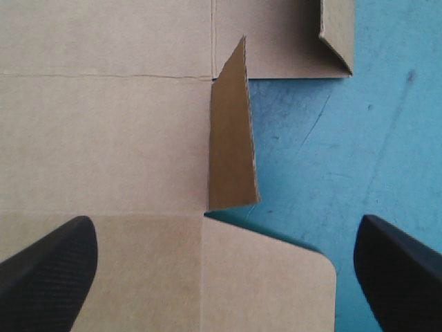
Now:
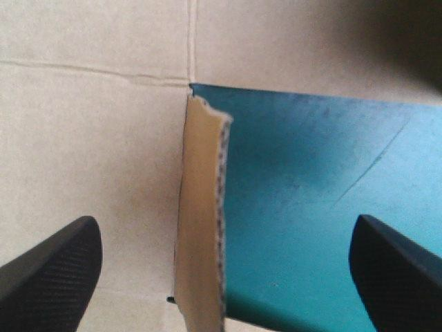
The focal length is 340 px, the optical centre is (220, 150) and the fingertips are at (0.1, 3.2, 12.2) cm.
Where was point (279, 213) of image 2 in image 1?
[269, 157]
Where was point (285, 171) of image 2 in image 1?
[269, 129]
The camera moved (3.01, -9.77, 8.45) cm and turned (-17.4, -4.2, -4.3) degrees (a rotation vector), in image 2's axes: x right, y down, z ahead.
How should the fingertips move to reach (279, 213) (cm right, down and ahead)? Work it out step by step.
Match in image 1: (269, 157)
Lens distortion: small
Without the rotation = (269, 157) rotated by (17.4, 4.2, 4.3) degrees = (301, 55)
Disparity in y = 55 − 213 = -158 px
Pixels from centre = 55 − 150 = -95 px
Depth = (focal length × move down − pixels from centre × move ahead) / disparity = (340 × (-9.77) − (-95) × 8.45) / (-158) = (-3321.8 − (-802.75)) / (-158) = -2519.05 / (-158) = 15.9 cm
Right of the camera = (x − centre x) × depth / focal length = (279 − 220) × 15.9 / 340 = 2.8 cm
Down from the camera = (y − centre y) × depth / focal length = (213 − 150) × 15.9 / 340 = 2.9 cm
Offset = (right, down, depth) − fingertips = (2.8, 2.9, 15.9) − (0.1, 3.2, 12.2) = (2.7, -0.3, 3.7) cm
Between the fingers? no
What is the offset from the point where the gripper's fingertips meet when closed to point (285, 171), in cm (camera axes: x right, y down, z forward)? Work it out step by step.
Match in image 1: (269, 129)
Lens distortion: small
Without the rotation = (269, 129) rotated by (17.4, 4.2, 4.3) degrees = (305, 24)
Disparity in y = 24 − 171 = -147 px
Pixels from centre = 24 − 150 = -126 px
Depth = (focal length × move down − pixels from centre × move ahead) / disparity = (340 × (-9.77) − (-126) × 8.45) / (-147) = (-3321.8 − (-1064.7)) / (-147) = -2257.1 / (-147) = 15.4 cm
Right of the camera = (x − centre x) × depth / focal length = (285 − 220) × 15.4 / 340 = 2.9 cm
Down from the camera = (y − centre y) × depth / focal length = (171 − 150) × 15.4 / 340 = 1.0 cm
Offset = (right, down, depth) − fingertips = (2.9, 1.0, 15.4) − (0.1, 3.2, 12.2) = (2.8, -2.2, 3.2) cm
Between the fingers? no
